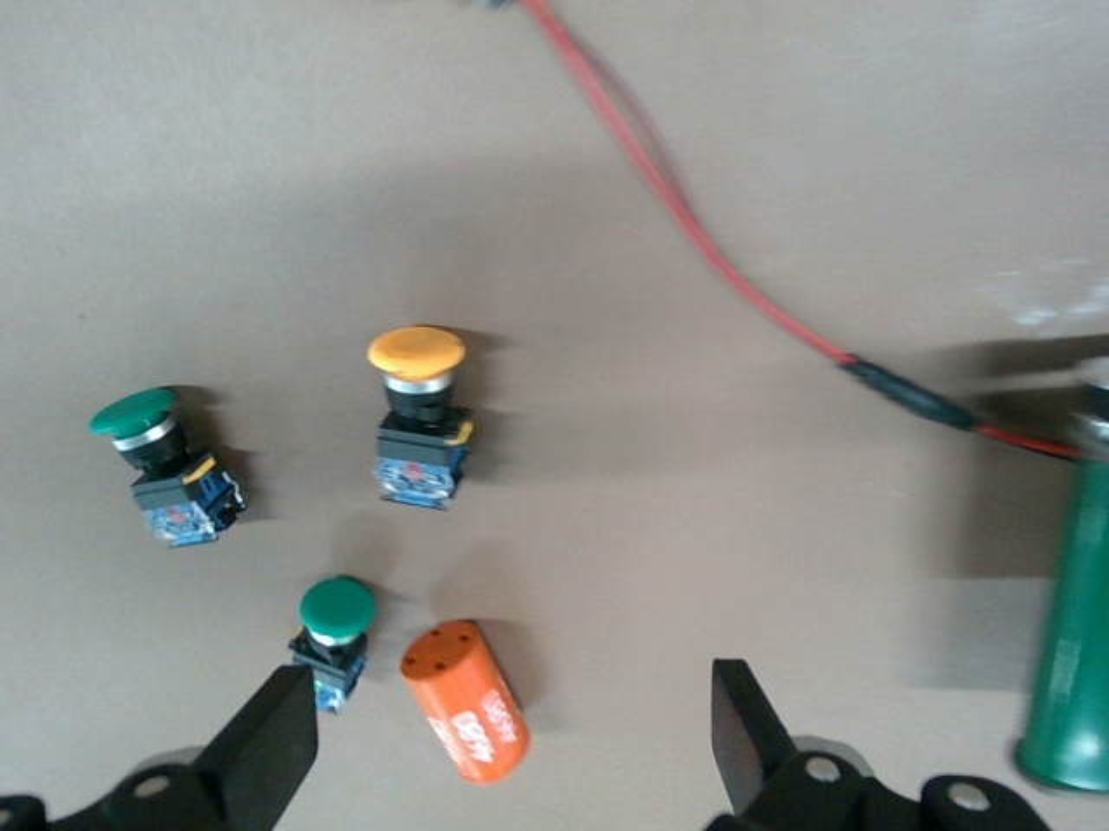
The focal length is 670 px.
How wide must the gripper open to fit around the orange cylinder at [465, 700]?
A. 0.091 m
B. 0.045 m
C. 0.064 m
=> B
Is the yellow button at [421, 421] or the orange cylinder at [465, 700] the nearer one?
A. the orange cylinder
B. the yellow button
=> B
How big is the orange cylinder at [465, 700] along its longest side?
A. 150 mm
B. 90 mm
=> B
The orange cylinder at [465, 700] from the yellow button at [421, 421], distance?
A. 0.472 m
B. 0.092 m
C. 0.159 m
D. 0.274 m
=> C
